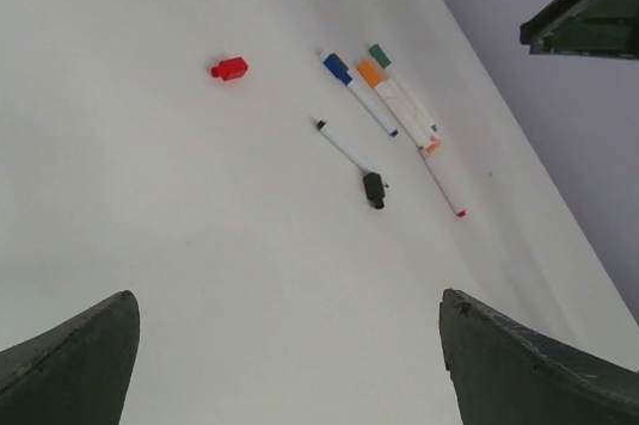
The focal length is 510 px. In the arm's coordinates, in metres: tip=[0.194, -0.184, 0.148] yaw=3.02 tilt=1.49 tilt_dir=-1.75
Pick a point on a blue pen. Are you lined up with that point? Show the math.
Blue pen: pixel (335, 65)
Where the gripper would land if it went straight down: (122, 419)
Offset right in the picture ≈ 0.143 m
Offset up in the picture ≈ 0.365 m
Picture right, in the arm's axes = (cos(yaw), sin(yaw)) = (cos(3.02), sin(3.02)) = (-0.993, 0.121)
Picture up, in the arm's axes = (-sin(yaw), cos(yaw)) = (-0.121, -0.993)
Move = offset right × picture right + offset up × picture up = 0.143 × (-0.993, 0.121) + 0.365 × (-0.121, -0.993) = (-0.186, -0.345) m
Target = tip + move = (0.194, -0.184) + (-0.186, -0.345) = (0.008, -0.529) m
Distance to move = √((-0.186)² + (-0.345)²) = 0.392 m
Lined up (within 0.02 m)? 0.392 ≥ 0.02, so no
